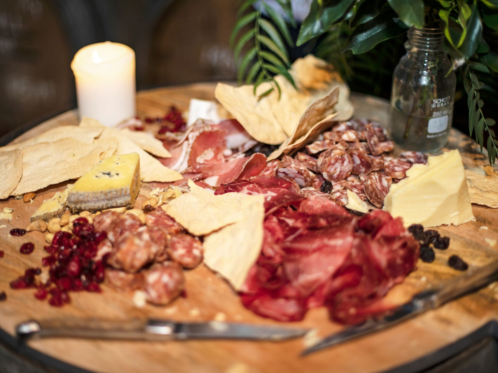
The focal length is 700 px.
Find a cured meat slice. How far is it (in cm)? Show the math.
Location: (164, 283)
Endpoints: (150, 302), (178, 264)
Size in pixels = sqrt((178 - 150)^2 + (302 - 264)^2) = 47 px
True size ≈ 3.8 cm
Depth = focal length * true size / size in pixels = 700 * 3.8 / 47 = 56.6 cm
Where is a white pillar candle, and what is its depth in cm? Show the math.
Location: (105, 82)
Endpoints: (100, 43), (110, 126)
Size in pixels = sqrt((110 - 100)^2 + (126 - 43)^2) = 84 px
True size ≈ 9.8 cm
Depth = focal length * true size / size in pixels = 700 * 9.8 / 84 = 81.7 cm
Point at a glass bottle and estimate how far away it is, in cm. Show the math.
Location: (422, 93)
Endpoints: (418, 150), (427, 29)
Size in pixels = sqrt((427 - 418)^2 + (150 - 29)^2) = 121 px
True size ≈ 13.0 cm
Depth = focal length * true size / size in pixels = 700 * 13.0 / 121 = 75.2 cm
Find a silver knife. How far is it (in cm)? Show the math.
Location: (153, 330)
Endpoints: (15, 328), (306, 330)
Size in pixels = sqrt((306 - 15)^2 + (330 - 328)^2) = 291 px
True size ≈ 22.5 cm
Depth = focal length * true size / size in pixels = 700 * 22.5 / 291 = 54.1 cm
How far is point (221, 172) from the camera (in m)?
0.747
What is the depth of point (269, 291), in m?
0.578
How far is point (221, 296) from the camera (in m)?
0.588
